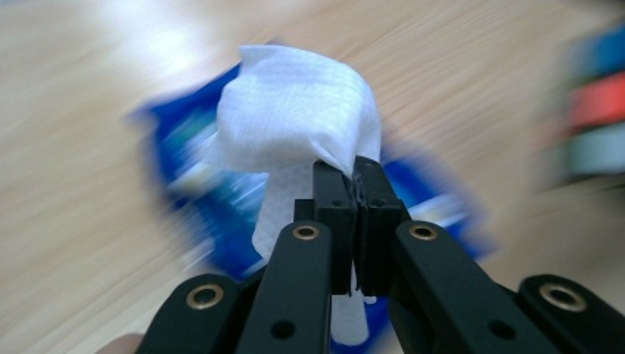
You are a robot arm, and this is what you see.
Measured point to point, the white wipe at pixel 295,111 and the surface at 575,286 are 96mm apart.
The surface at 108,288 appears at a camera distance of 181mm.
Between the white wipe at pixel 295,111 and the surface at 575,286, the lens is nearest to the surface at 575,286.
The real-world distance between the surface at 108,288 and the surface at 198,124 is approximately 113mm.
